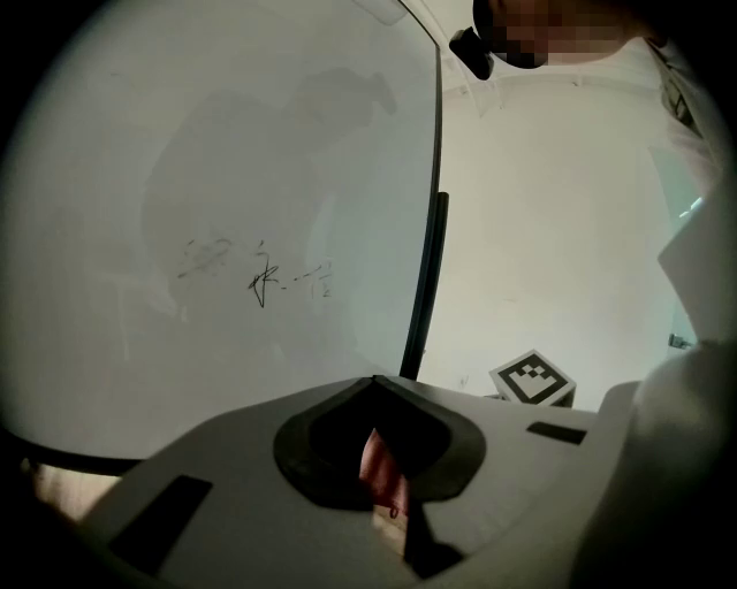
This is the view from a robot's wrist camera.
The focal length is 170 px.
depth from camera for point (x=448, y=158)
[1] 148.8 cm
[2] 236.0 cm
[1] 148.8 cm
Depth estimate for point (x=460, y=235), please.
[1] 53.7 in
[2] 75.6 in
[1] 53.7 in
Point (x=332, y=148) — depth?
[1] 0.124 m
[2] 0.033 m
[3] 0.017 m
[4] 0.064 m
[1] 0.124 m
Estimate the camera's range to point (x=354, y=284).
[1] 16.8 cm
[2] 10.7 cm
[1] 16.8 cm
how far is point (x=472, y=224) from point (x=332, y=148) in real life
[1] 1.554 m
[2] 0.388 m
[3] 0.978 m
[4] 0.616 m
[1] 1.554 m
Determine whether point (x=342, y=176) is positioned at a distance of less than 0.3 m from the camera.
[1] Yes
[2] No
[1] Yes
